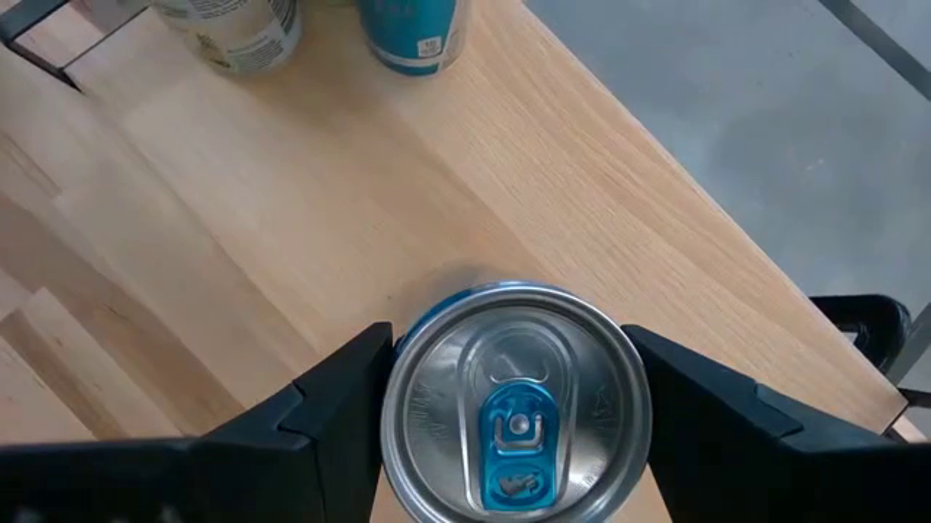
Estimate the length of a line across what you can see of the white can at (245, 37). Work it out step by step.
Physical size ~ 5.1 cm
Edges: (182, 37), (300, 37)
Apparent size = 300 - 182 = 118 px
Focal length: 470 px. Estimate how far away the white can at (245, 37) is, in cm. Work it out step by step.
Depth = focal length * physical size / apparent size = 470 * 5.1 / 118 = 20.3 cm
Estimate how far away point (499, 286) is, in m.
0.085
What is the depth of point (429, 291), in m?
0.224
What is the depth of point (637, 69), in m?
1.282
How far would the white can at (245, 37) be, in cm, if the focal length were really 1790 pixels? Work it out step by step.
Depth = focal length * physical size / apparent size = 1790 * 5.1 / 118 = 77.4 cm
